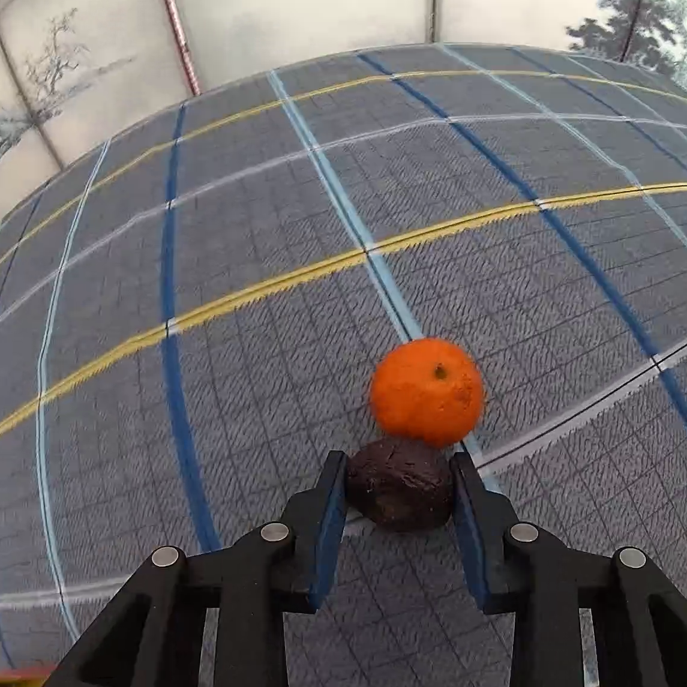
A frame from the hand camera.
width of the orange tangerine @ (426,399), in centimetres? 4 cm.
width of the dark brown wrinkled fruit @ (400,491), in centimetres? 3 cm.
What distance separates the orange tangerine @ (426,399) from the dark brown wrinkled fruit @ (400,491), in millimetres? 28 mm.
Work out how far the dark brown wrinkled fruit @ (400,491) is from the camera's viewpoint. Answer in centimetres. 10 cm.
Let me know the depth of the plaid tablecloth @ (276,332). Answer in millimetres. 151 mm.
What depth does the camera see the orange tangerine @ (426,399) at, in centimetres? 11 cm.
